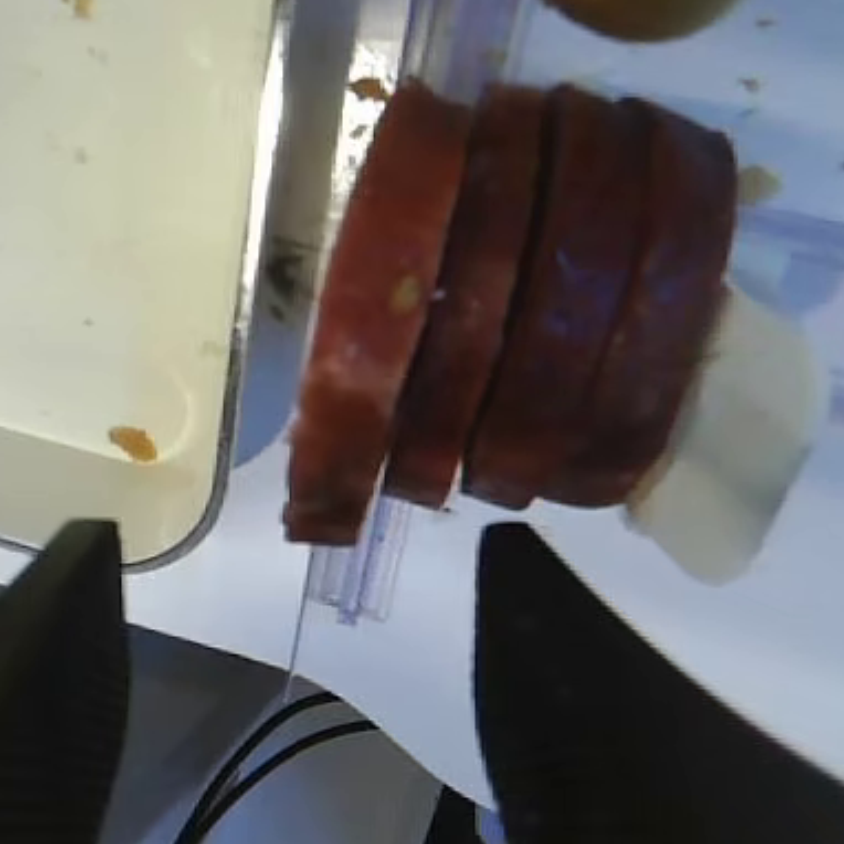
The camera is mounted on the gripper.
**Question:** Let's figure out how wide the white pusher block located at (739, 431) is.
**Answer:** 1.6cm

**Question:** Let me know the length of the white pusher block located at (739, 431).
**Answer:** 3.7cm

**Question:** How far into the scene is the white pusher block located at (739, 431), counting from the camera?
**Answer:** 13.8cm

